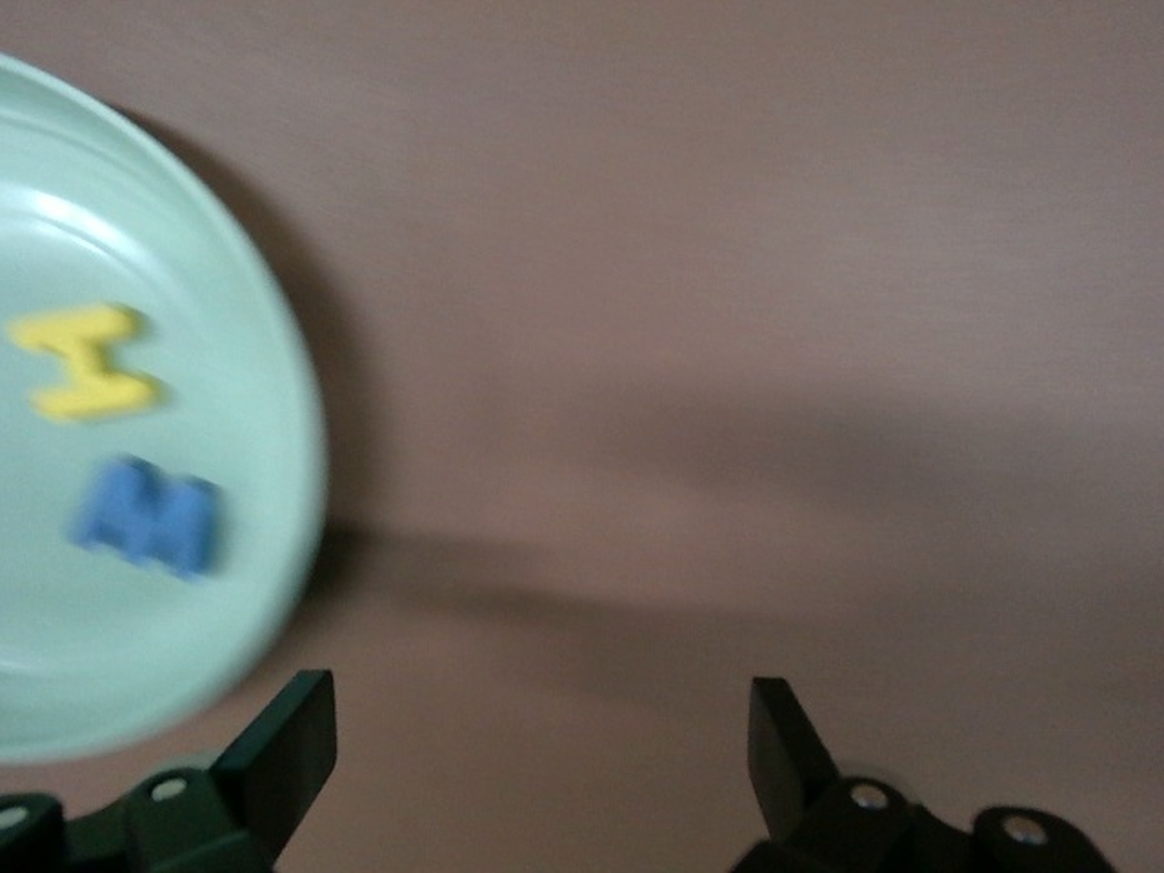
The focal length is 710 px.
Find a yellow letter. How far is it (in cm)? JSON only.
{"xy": [82, 361], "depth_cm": 20.1}
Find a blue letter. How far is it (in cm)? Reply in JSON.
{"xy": [148, 519], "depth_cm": 21.2}
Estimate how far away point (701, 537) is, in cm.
23.5
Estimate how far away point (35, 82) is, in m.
0.174
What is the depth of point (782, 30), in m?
0.203
